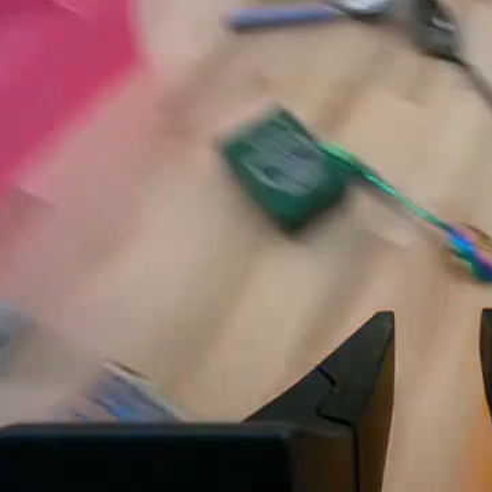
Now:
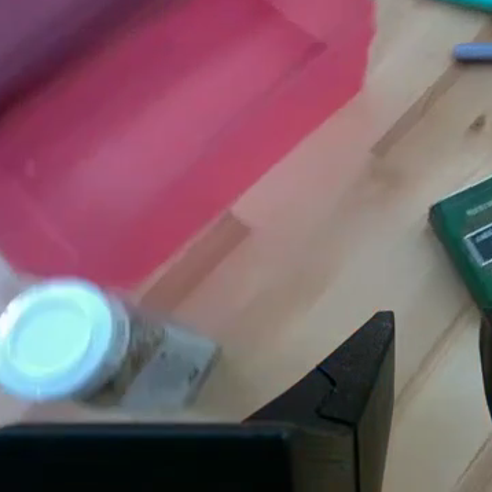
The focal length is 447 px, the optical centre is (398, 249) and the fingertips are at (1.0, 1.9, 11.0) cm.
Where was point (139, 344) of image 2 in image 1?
out of view
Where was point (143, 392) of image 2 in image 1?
out of view
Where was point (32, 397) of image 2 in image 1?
out of view
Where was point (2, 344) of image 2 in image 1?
out of view
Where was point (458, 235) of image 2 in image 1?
[246, 165]
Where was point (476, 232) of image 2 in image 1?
[262, 161]
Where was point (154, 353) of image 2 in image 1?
out of view
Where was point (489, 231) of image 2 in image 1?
[274, 158]
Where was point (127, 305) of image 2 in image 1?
out of view
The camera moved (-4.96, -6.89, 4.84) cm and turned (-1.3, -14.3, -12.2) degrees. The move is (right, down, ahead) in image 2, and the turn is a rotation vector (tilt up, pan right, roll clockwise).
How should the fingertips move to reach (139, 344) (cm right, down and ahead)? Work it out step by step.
In image 1: out of view, so can't triangulate
Estimated depth ≈ 18.5 cm
Right of the camera = (x − centre x) × depth ÷ focal length = (139 − 398) × 18.5 ÷ 447 = -10.7 cm
Down from the camera = (y − centre y) × depth ÷ focal length = (344 − 249) × 18.5 ÷ 447 = 3.9 cm
From the fingertips = (right, down, depth) − fingertips = (-10.7, 3.9, 18.5) − (1.0, 1.9, 11.0) = (-11.7, 2.0, 7.5) cm
Would the fingertips close on that exact spot? no
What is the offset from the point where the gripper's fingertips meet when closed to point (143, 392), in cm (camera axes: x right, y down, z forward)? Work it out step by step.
In image 1: out of view, so can't triangulate
Estimated depth ≈ 20.5 cm
Right of the camera = (x − centre x) × depth ÷ focal length = (143 − 398) × 20.5 ÷ 447 = -11.7 cm
Down from the camera = (y − centre y) × depth ÷ focal length = (392 − 249) × 20.5 ÷ 447 = 6.6 cm
From the fingertips = (right, down, depth) − fingertips = (-11.7, 6.6, 20.5) − (1.0, 1.9, 11.0) = (-12.7, 4.7, 9.5) cm
Would the fingertips close on that exact spot? no
